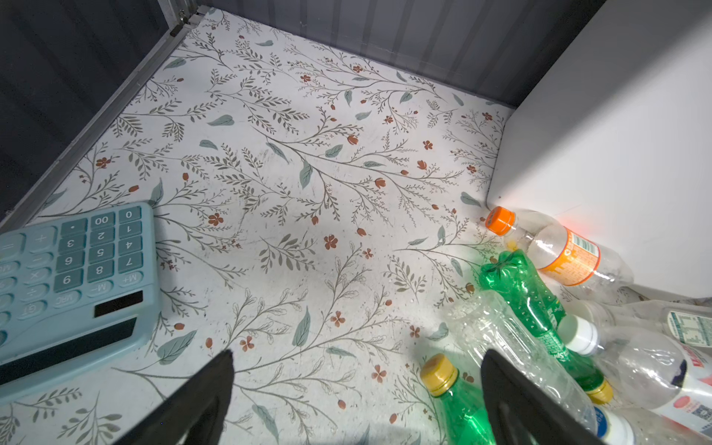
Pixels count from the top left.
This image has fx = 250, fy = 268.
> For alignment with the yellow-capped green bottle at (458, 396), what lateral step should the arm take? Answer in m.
0.089 metres to the right
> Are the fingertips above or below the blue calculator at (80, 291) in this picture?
Below
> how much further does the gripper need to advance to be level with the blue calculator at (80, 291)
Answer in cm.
Roughly 10.0 centimetres
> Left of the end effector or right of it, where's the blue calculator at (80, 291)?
Left
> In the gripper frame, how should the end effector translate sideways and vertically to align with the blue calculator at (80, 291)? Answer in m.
0.224 metres to the left / 0.050 metres down
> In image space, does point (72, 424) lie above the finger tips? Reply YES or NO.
NO
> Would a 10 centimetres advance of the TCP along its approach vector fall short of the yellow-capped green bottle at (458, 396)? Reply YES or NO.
NO
